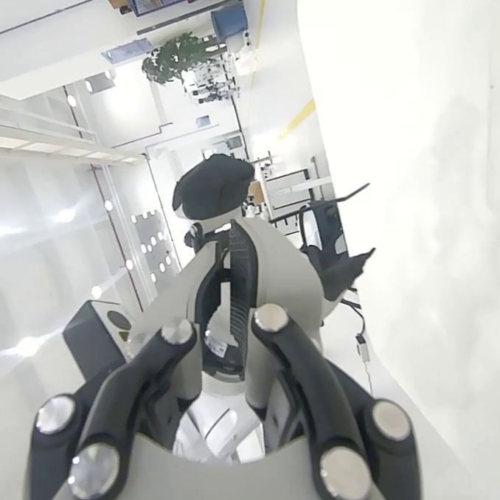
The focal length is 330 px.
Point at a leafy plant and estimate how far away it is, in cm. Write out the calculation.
Position in the image: (183, 52)
Edge pixels: (148, 77), (202, 41)
Size in pixels = √((202 - 148)² + (77 - 41)²) = 65 px
True size ≈ 108.5 cm
Depth = focal length × true size / size in pixels = 330 × 108.5 / 65 = 550.8 cm
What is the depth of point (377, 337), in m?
0.513
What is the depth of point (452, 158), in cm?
23.0
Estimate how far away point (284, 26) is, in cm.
318.9
